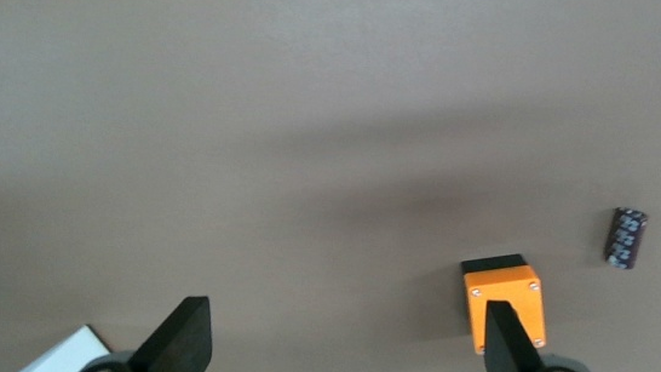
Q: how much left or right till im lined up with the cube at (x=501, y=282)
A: 13.5 cm right
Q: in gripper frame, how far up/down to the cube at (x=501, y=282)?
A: 12.1 cm down
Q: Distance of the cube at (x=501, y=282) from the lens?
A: Approximately 47.8 cm
